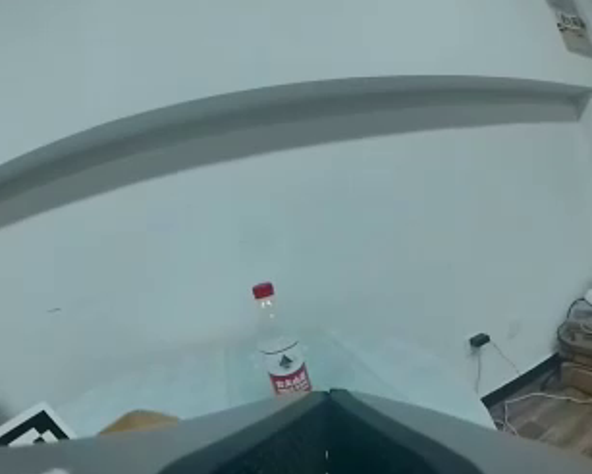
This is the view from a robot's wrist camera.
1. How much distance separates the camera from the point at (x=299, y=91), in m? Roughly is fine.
0.90 m from the camera.
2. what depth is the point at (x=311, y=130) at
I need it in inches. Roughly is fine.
The depth is 39 in.
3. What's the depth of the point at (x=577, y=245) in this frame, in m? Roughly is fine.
Its depth is about 1.14 m.
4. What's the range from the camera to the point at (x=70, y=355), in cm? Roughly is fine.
Roughly 89 cm.
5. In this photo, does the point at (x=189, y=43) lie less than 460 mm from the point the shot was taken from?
No
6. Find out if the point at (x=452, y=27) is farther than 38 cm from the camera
Yes
